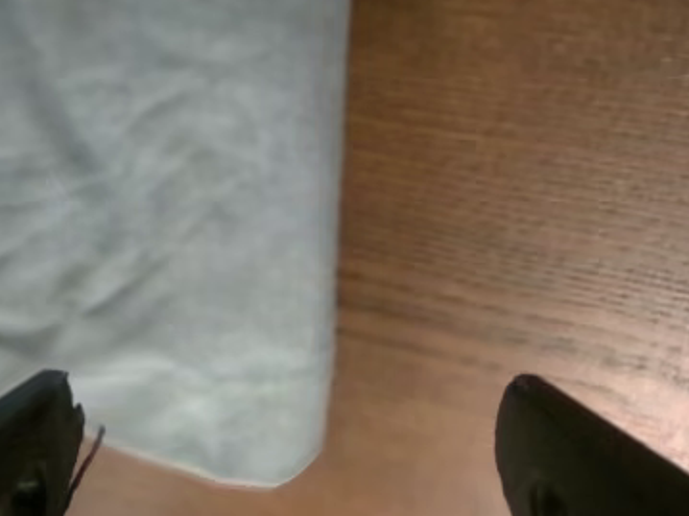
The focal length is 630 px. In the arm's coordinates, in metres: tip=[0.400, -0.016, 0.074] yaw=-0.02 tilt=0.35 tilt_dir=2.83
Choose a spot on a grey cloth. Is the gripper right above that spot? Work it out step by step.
Grey cloth: pixel (12, 114)
Spot straight below the gripper: (390, 207)
Error right in the picture ~ -0.100 m
Error up in the picture ~ 0.024 m
Picture right, in the arm's axes = (cos(yaw), sin(yaw)) = (cos(-0.02), sin(-0.02)) = (1.000, -0.020)
Picture up, in the arm's axes = (-sin(yaw), cos(yaw)) = (0.020, 1.000)
Move = error right * picture right + error up * picture up = -0.100 * (1.000, -0.020) + 0.024 * (0.020, 1.000) = (-0.100, 0.026) m
Goal = tip + move = (0.400, -0.016) + (-0.100, 0.026) = (0.300, 0.010) m
Distance to move = sqrt((-0.100)**2 + 0.026**2) = 0.103 m
Lined up (within 0.02 m)? 0.103 >= 0.02, so no
